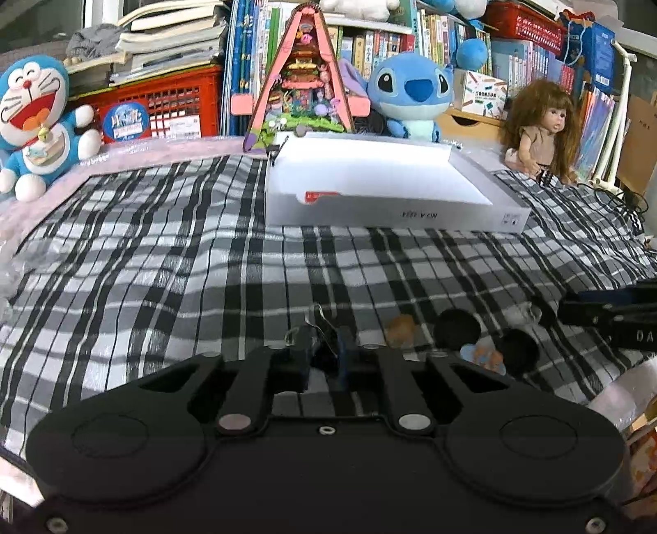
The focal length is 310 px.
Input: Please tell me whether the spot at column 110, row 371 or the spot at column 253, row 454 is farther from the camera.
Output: the spot at column 110, row 371
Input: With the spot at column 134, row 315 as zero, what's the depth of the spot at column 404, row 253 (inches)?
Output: 3.6 inches
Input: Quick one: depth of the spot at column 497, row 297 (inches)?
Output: 8.9 inches
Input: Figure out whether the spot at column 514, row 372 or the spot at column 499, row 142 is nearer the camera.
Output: the spot at column 514, row 372
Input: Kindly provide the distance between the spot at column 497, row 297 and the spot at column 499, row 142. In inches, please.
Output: 20.9 inches
